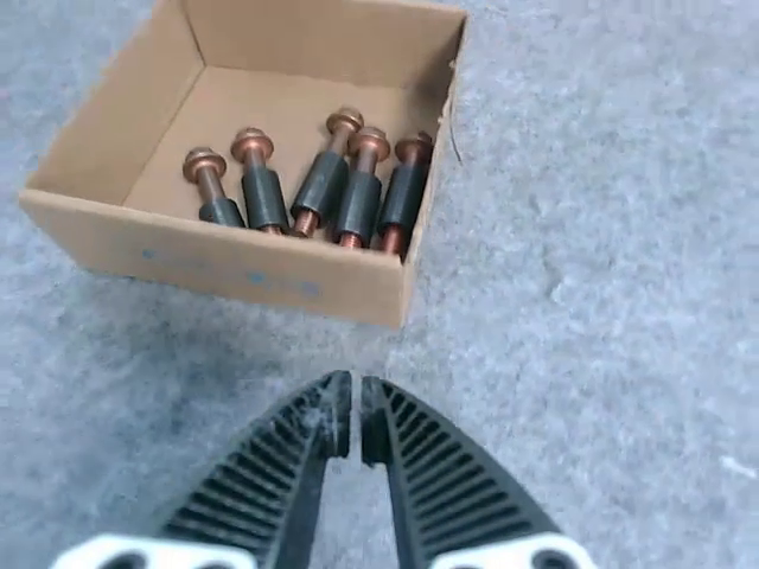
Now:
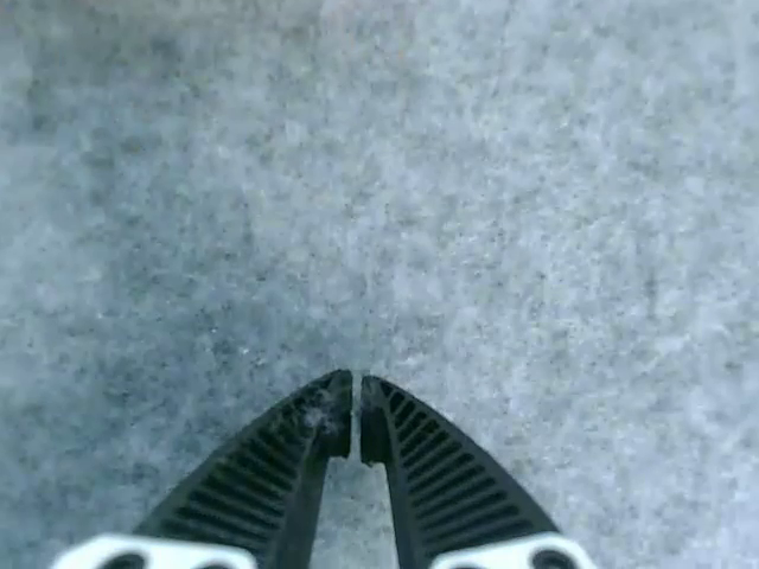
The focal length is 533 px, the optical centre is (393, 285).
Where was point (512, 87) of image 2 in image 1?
[522, 430]
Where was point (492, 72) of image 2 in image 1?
[507, 418]
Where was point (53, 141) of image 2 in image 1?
[187, 441]
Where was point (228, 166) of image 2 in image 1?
hidden
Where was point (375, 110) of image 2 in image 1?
hidden
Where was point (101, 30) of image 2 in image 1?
[235, 361]
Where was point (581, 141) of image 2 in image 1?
[573, 478]
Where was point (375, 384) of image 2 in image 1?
on the gripper
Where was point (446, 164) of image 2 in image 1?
hidden
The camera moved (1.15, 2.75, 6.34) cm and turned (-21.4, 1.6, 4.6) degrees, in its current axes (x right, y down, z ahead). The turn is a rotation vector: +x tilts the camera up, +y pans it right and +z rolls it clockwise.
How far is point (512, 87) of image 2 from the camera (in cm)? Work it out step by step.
In image 1: (522, 430)
Lens distortion: small
Without the rotation = (522, 430) rotated by (21.4, -1.6, -4.6) degrees = (506, 217)
Parallax in y = 217 - 87 = 130 px
Pixels from centre = 217 - 285 = -68 px
Depth = (focal length * move down - pixels from centre * move ahead) / parallax = (533 * 2.75 - (-68) * 6.34) / 130 = (1465.75 - (-431.12)) / 130 = 1896.87 / 130 = 14.6 cm
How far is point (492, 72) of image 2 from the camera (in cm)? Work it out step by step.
In image 1: (507, 418)
Lens distortion: small
Without the rotation = (507, 418) rotated by (21.4, -1.6, -4.6) degrees = (491, 207)
Parallax in y = 207 - 72 = 135 px
Pixels from centre = 207 - 285 = -78 px
Depth = (focal length * move down - pixels from centre * move ahead) / parallax = (533 * 2.75 - (-78) * 6.34) / 135 = (1465.75 - (-494.52)) / 135 = 1960.27 / 135 = 14.5 cm
